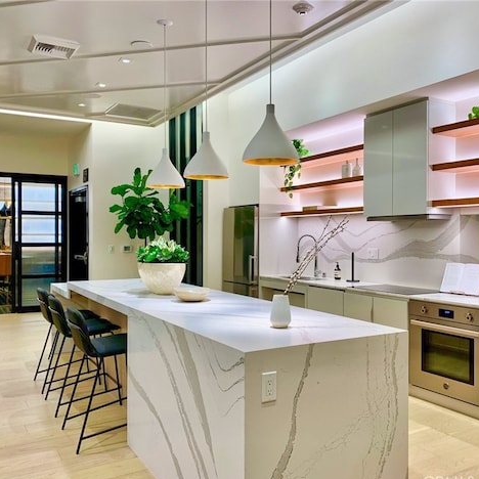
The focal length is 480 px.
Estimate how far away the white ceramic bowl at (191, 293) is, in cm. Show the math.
Opposite edges: (174, 294), (208, 294)
Actual size ≈ 24.8 cm
Size in the image = 208 − 174 = 34 px
Depth = focal length × actual size / size in the image = 480 × 24.8 / 34 = 350.1 cm
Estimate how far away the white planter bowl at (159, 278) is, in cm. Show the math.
Opposite edges: (137, 271), (185, 271)
Actual size ≈ 38.6 cm
Size in the image = 185 − 137 = 48 px
Depth = focal length × actual size / size in the image = 480 × 38.6 / 48 = 386.0 cm
